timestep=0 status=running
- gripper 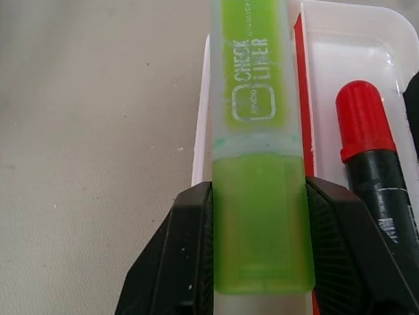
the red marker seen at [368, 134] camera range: 12.3 centimeters
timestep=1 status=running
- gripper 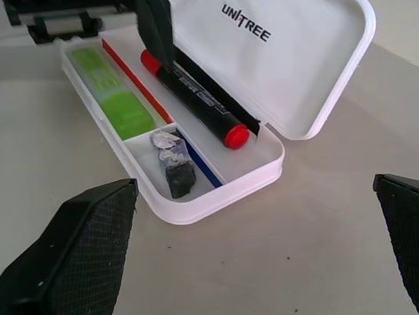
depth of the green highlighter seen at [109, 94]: 24.9 centimeters
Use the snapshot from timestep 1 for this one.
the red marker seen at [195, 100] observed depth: 24.8 centimeters
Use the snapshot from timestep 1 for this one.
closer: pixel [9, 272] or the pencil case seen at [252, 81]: pixel [9, 272]
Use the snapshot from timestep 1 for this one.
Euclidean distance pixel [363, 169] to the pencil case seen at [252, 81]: 9.7 centimeters
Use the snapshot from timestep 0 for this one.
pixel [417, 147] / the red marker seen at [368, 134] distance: 2.5 centimeters
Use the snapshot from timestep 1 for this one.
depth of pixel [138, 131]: 23.1 centimeters
